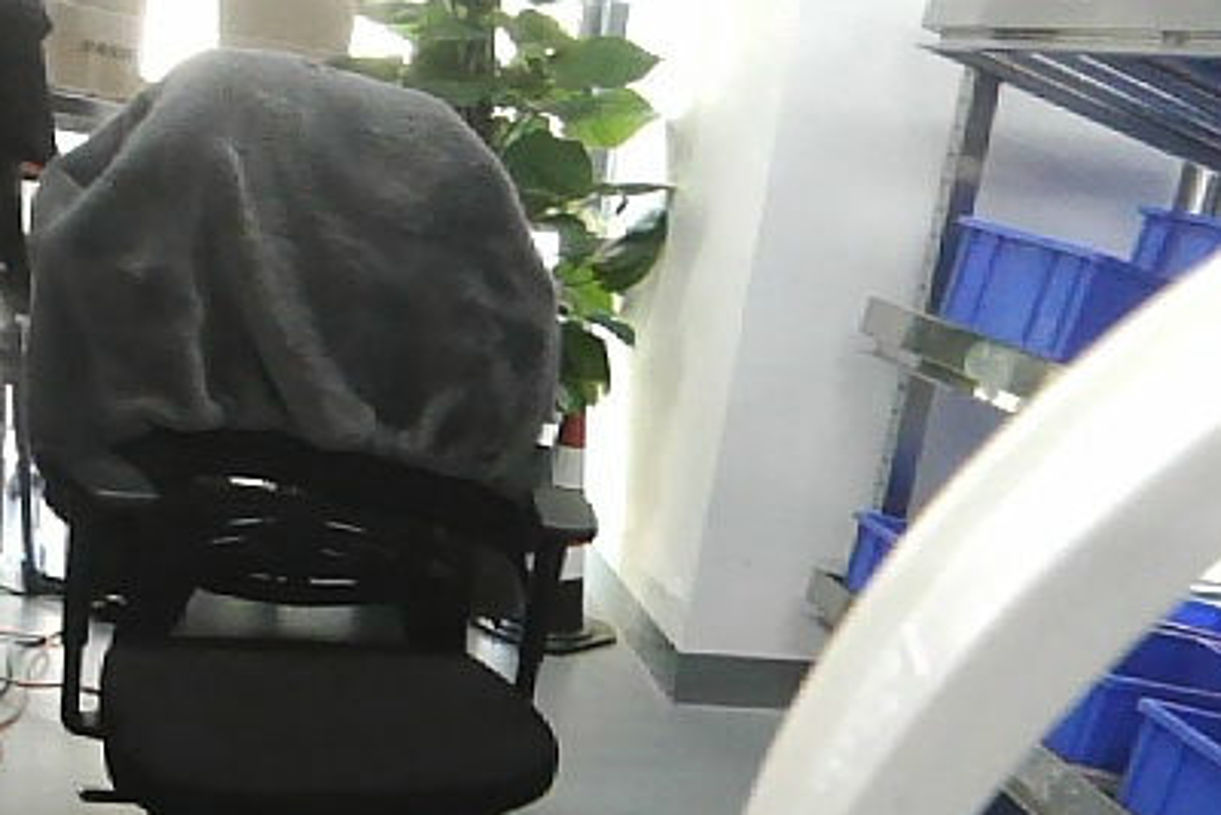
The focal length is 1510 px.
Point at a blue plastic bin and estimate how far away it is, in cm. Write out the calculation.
Location: (1045, 294)
Opposite edges: (1034, 351), (1063, 242)
Apparent span = √((1063 - 1034)² + (351 - 242)²) = 113 px
Actual span ≈ 15.9 cm
Distance from the camera = focal length · actual span / apparent span = 1510 · 15.9 / 113 = 212.5 cm
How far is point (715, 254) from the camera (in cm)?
283.3
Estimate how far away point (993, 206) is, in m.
2.738
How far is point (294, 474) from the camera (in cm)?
191.3
